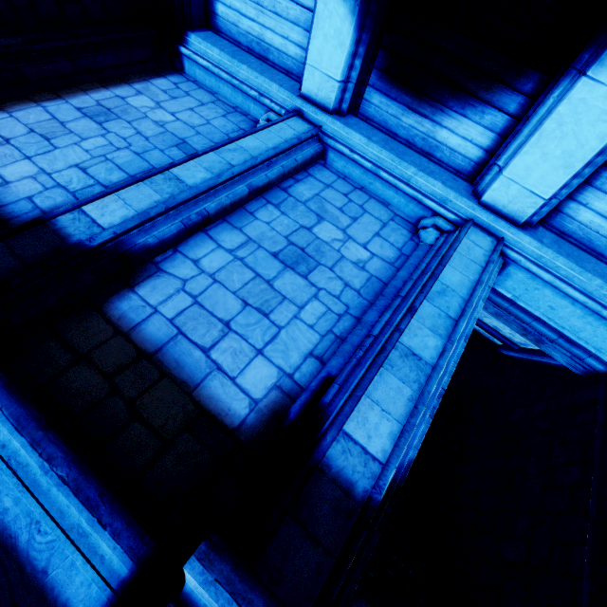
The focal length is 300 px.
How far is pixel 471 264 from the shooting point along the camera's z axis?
12.0 feet

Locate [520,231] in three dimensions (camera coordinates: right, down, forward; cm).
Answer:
(282, -93, 395)

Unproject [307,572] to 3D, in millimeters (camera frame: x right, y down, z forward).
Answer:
(25, 1575, 1778)

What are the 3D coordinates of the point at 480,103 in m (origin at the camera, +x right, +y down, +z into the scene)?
(2.25, -2.54, 3.87)

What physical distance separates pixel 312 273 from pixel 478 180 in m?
2.91

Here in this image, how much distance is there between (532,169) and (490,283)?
1374 millimetres

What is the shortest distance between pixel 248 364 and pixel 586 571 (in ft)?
13.1

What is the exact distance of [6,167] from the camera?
341 centimetres

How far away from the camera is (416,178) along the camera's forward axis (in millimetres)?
4285

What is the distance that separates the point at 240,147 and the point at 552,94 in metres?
3.53

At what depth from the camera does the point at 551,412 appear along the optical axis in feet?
16.2

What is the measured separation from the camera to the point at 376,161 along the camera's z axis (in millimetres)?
4418

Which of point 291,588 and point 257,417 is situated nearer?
point 291,588

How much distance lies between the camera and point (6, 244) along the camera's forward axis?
250 cm

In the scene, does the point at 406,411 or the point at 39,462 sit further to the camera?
the point at 406,411

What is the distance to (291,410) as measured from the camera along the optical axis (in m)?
2.59

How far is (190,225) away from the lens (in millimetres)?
3303

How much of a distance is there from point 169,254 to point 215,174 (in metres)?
1.10

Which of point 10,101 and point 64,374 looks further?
point 10,101

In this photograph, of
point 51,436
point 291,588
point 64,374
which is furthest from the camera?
point 64,374

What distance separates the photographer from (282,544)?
5.98 feet

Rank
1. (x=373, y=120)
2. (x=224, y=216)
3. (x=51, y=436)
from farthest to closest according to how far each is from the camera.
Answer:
(x=373, y=120), (x=224, y=216), (x=51, y=436)

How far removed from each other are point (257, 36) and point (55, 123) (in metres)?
3.43
